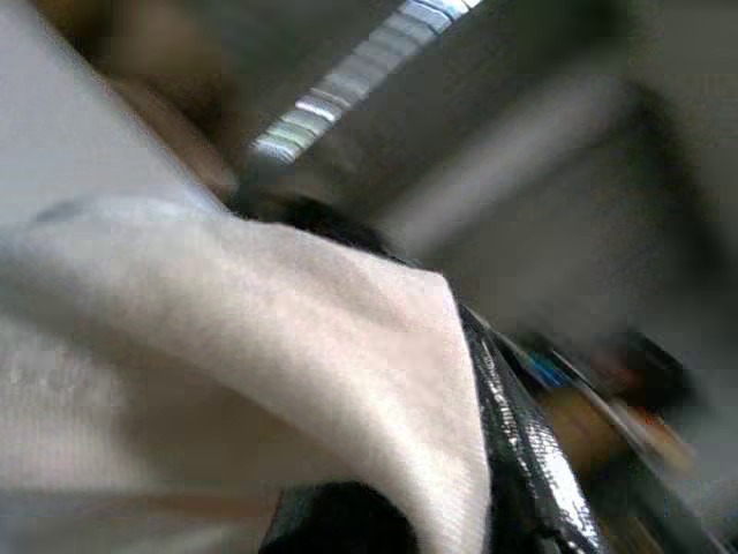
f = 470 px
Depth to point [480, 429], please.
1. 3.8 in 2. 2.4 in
2
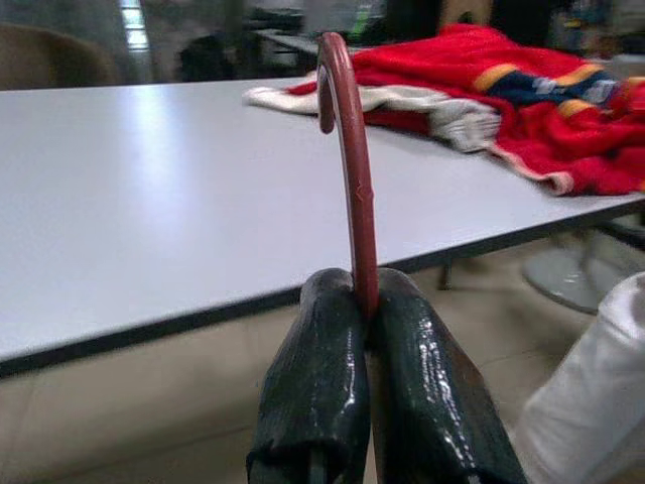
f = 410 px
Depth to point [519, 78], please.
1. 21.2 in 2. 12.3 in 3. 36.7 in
1
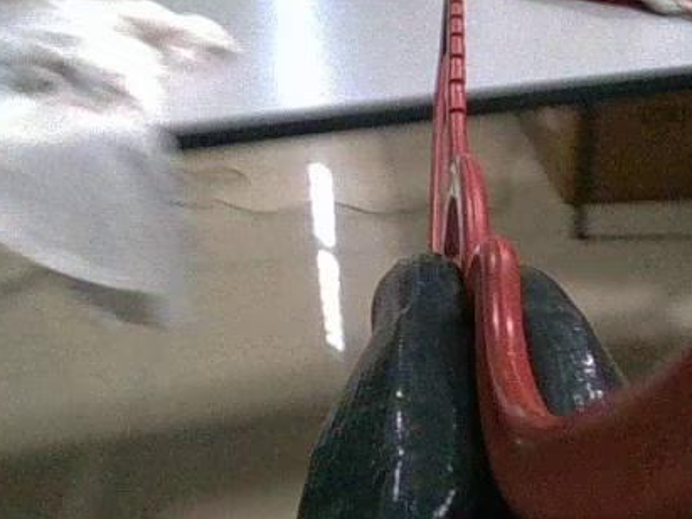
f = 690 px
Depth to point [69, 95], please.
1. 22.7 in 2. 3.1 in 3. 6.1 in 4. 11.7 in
1
